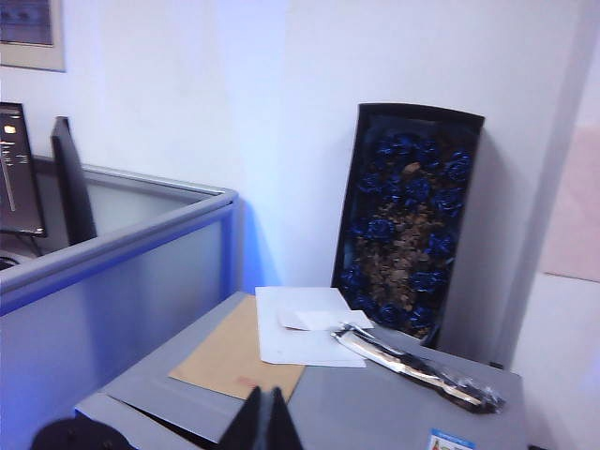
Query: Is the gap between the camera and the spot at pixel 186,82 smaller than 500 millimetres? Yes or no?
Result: No
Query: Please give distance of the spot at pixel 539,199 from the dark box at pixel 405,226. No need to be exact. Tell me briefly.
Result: approx 225 millimetres
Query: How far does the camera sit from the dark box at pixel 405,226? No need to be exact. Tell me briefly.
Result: 787 millimetres or so.
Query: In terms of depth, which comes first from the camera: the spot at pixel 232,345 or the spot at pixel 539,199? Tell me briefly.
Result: The spot at pixel 232,345, it seems.
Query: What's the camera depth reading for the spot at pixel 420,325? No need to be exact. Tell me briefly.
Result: About 765 millimetres from the camera.
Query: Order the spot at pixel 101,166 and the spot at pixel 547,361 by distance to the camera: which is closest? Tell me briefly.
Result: The spot at pixel 547,361 sits closer.
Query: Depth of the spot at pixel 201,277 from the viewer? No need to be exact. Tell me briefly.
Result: Close to 912 millimetres.
